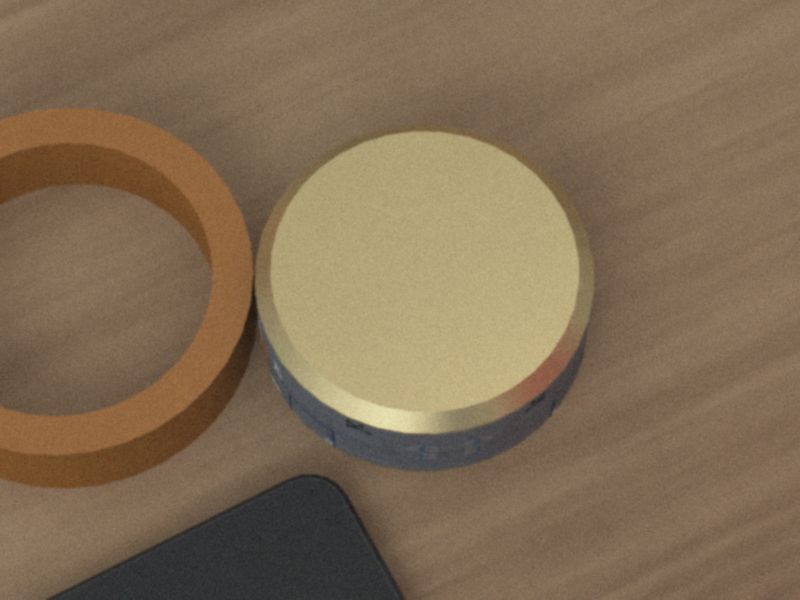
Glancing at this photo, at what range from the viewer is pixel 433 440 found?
0.678 m

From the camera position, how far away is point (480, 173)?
69.9cm

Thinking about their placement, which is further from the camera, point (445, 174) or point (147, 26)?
point (147, 26)

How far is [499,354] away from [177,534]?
0.092 m

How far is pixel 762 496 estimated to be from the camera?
701mm

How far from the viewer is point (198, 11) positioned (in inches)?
29.83

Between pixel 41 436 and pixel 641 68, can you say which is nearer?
pixel 41 436

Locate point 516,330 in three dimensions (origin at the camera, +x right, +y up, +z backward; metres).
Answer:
(0.029, -0.008, -0.681)

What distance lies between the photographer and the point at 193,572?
2.243ft

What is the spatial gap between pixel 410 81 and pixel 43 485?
150 mm

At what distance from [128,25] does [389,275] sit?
0.121 meters

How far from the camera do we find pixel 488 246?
0.690 metres

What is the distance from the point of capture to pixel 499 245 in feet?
2.265

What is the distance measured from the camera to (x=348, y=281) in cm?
68.6

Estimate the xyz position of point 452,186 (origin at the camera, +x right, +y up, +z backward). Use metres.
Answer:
(0.013, 0.029, -0.697)

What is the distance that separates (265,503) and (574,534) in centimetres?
7.8

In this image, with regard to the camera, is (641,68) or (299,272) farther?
(641,68)

